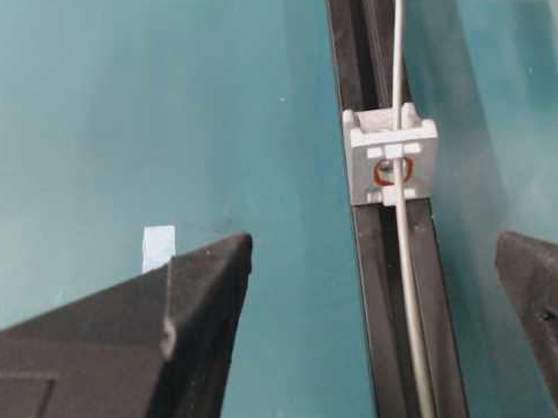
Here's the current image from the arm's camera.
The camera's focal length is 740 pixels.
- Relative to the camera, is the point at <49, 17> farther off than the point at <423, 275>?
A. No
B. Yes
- B
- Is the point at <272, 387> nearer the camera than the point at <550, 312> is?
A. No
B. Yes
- A
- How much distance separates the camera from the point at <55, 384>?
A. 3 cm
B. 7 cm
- B
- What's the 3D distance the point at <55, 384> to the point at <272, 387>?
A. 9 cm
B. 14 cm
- B
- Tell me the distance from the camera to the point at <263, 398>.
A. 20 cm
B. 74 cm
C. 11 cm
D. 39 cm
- A
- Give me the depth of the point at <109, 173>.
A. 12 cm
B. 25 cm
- B
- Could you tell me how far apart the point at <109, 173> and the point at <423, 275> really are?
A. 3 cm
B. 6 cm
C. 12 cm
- C
